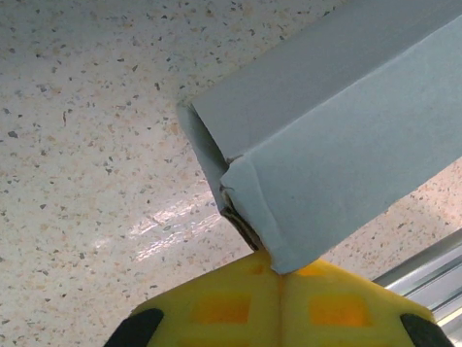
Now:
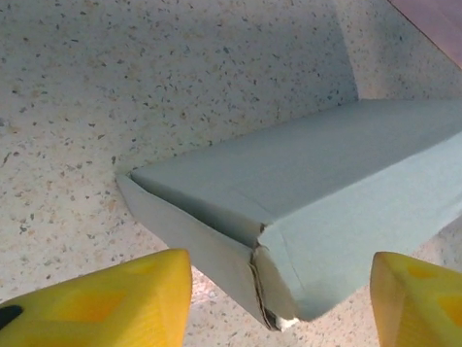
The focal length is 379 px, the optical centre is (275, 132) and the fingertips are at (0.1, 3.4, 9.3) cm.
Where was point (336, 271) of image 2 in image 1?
[333, 202]
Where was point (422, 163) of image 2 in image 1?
out of view
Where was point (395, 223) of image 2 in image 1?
[442, 113]
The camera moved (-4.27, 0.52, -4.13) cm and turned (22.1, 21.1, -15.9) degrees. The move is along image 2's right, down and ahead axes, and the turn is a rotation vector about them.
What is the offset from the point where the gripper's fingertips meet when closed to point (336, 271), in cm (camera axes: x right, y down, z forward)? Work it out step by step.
Match in image 1: (333, 202)
Lens distortion: small
Without the rotation = (333, 202) rotated by (-22.1, -21.1, 15.9) degrees = (140, 373)
Disparity in x = 140 − 336 = -196 px
Pixels from centre = 140 − 275 = -135 px
Depth = (focal length × move right − pixels from centre × move ahead) / disparity = (379 × (-4.27) − (-135) × (-4.13)) / (-196) = (-1618.33 − 557.55) / (-196) = -2175.88 / (-196) = 11.1 cm
Right of the camera = (x − centre x) × depth / focal length = (336 − 275) × 11.1 / 379 = 1.8 cm
Down from the camera = (y − centre y) × depth / focal length = (271 − 132) × 11.1 / 379 = 4.1 cm
From the fingertips = (right, down, depth) − fingertips = (1.8, 4.1, 11.1) − (0.1, 3.4, 9.3) = (1.7, 0.7, 1.8) cm
Would closing now pinch that exact spot? maybe
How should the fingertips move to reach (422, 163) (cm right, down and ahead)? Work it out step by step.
Match in image 1: out of view, so can't triangulate
Estimated depth ≈ 14.9 cm
Right of the camera = (x − centre x) × depth / focal length = (422 − 275) × 14.9 / 379 = 5.8 cm
Down from the camera = (y − centre y) × depth / focal length = (163 − 132) × 14.9 / 379 = 1.2 cm
From the fingertips = (right, down, depth) − fingertips = (5.8, 1.2, 14.9) − (0.1, 3.4, 9.3) = (5.7, -2.2, 5.6) cm
Would closing now pinch that exact spot? no
